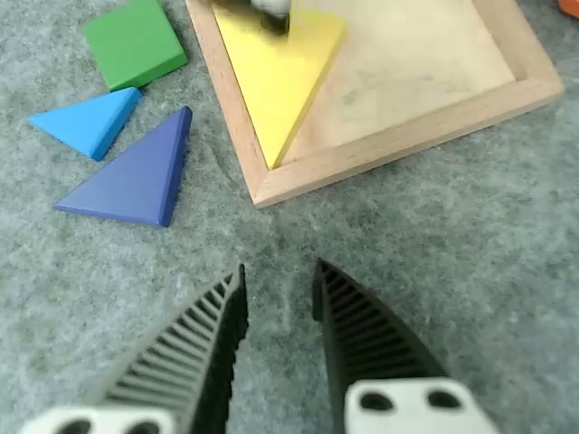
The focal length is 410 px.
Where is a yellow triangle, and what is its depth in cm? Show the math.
Location: (276, 76)
Opposite edges: (239, 85), (337, 51)
Span in the image = sqrt((337 - 239)**2 + (85 - 51)**2) = 104 px
True span ~ 3.7 cm
Distance from the camera = focal length * true span / span in the image = 410 * 3.7 / 104 = 14.6 cm
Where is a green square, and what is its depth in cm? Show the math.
Location: (134, 41)
Opposite edges: (96, 63), (172, 26)
Span in the image = sqrt((172 - 96)**2 + (63 - 26)**2) = 85 px
True span ~ 3.4 cm
Distance from the camera = focal length * true span / span in the image = 410 * 3.4 / 85 = 16.4 cm
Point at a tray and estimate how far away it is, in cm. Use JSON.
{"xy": [407, 137], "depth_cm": 13.8}
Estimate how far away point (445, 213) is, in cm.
13.9
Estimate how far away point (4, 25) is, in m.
0.178
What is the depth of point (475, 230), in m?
0.137
